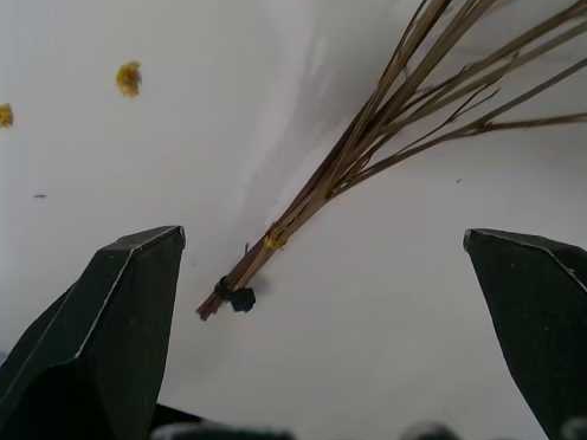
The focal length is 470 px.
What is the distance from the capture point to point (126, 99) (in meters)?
0.174

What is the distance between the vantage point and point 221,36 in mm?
157

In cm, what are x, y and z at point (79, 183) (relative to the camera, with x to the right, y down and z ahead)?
(-8.8, -1.5, 19.2)

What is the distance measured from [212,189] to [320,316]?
0.213 ft

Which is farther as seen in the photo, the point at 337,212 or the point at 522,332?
the point at 337,212

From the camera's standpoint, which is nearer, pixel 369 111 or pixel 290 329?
pixel 369 111

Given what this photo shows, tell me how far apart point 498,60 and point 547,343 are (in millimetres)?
89

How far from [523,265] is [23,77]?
188 mm

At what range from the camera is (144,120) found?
0.175m

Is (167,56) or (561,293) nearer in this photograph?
(561,293)

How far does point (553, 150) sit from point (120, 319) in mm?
129

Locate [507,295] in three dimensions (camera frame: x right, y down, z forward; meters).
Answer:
(0.040, 0.014, 0.090)

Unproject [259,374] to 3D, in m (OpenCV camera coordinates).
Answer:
(-0.014, 0.066, 0.205)

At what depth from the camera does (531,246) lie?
8.1 centimetres

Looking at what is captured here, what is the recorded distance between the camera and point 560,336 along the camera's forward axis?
7.5 centimetres

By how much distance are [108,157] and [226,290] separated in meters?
0.071

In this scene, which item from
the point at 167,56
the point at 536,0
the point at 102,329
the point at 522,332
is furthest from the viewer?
the point at 167,56

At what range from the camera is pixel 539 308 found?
0.262 ft

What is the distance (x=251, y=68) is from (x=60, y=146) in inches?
3.46

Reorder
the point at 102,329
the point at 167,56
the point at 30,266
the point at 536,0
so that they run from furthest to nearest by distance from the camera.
the point at 30,266 > the point at 167,56 > the point at 536,0 > the point at 102,329

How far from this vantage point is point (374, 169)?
15.3 centimetres

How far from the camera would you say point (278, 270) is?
185 mm

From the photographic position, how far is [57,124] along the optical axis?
0.184 metres
